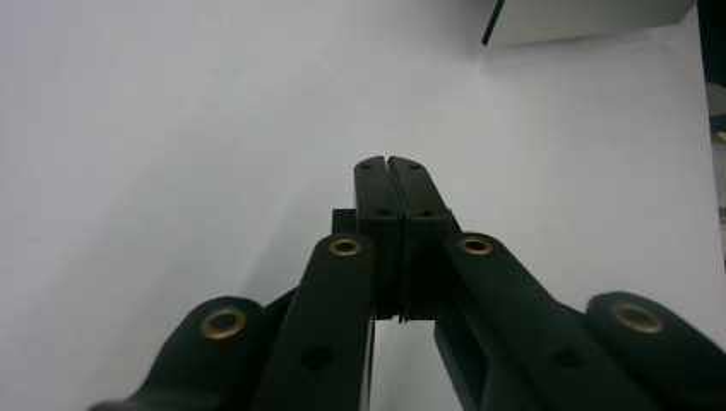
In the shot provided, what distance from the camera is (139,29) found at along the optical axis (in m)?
0.193

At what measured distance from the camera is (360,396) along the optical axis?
0.150 ft

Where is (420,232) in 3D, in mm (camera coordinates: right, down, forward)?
(13, 6, 83)

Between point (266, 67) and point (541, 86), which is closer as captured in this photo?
point (266, 67)

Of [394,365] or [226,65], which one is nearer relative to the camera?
[394,365]

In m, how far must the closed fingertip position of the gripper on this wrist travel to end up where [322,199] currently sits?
0.060

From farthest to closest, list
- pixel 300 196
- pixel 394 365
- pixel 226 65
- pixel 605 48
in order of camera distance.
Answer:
pixel 605 48 → pixel 226 65 → pixel 300 196 → pixel 394 365

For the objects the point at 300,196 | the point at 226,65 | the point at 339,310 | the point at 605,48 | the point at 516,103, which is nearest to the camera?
the point at 339,310

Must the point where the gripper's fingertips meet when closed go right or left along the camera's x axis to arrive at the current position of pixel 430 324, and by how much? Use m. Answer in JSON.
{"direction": "right", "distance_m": 0.022}

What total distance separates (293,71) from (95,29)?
102 millimetres

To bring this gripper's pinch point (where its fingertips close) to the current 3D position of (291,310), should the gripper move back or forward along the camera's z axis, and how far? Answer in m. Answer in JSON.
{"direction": "back", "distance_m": 0.048}

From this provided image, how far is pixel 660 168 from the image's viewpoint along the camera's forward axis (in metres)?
0.211

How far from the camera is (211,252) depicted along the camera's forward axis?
0.473 feet

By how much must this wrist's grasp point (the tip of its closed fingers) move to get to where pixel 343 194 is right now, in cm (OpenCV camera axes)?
(-1.4, 0.0, 5.9)

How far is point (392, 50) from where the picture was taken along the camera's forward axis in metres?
0.220

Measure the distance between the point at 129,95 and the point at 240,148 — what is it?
0.194 ft

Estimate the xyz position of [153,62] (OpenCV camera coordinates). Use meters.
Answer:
(-0.105, -0.071, 0.184)

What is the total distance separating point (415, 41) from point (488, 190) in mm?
108

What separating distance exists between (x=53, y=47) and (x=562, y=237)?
260mm

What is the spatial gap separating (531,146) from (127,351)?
20.4 centimetres

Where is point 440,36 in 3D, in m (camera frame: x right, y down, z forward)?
(0.049, -0.107, 0.235)

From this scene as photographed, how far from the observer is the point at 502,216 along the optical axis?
17.6 cm

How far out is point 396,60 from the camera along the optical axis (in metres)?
0.216

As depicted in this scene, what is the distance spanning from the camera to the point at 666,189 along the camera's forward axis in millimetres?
204

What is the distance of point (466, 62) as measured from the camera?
227 mm

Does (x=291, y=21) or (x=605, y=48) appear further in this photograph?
(x=605, y=48)

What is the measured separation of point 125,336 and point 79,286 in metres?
0.026
